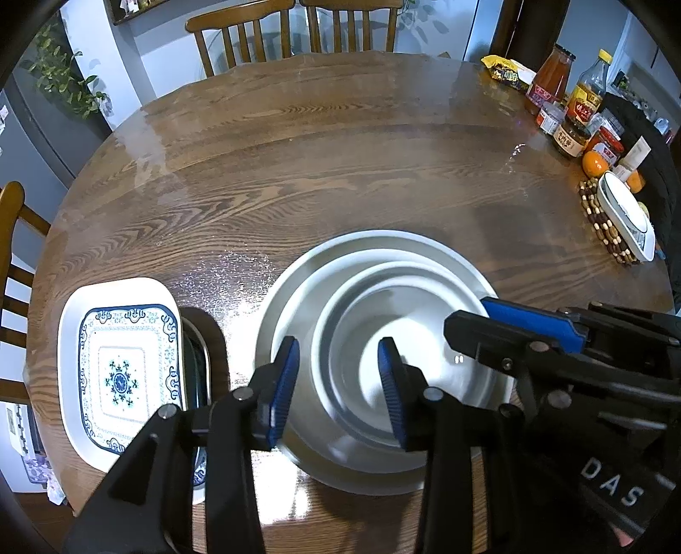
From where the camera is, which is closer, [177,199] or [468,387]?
[468,387]

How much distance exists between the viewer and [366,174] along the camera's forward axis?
0.244 meters

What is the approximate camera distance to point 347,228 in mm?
217

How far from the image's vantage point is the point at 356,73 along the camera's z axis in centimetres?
35.3

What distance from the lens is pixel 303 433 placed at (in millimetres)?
102

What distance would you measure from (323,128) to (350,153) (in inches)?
2.33

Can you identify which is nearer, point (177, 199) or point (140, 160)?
point (177, 199)

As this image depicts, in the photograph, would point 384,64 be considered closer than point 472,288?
No

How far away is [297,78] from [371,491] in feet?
1.681

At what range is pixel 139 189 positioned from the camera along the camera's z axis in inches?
9.55

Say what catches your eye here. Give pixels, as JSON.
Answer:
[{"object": "patterned plate", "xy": [123, 370]}]

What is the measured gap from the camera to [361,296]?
123mm

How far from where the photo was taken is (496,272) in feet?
0.668

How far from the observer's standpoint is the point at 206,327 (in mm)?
180

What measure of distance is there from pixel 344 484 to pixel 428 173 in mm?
273

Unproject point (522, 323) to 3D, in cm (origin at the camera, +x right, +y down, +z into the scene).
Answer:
(8.4, 2.1, 10.0)

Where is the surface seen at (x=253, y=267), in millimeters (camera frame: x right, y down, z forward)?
(-71, -9, 201)

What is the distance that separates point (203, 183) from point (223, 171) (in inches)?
1.00
